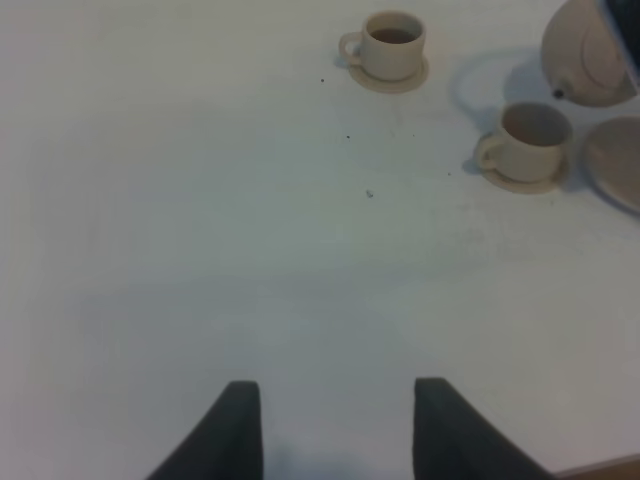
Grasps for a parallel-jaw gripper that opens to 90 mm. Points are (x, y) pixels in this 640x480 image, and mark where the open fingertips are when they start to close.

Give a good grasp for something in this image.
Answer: [[483, 129], [579, 163]]

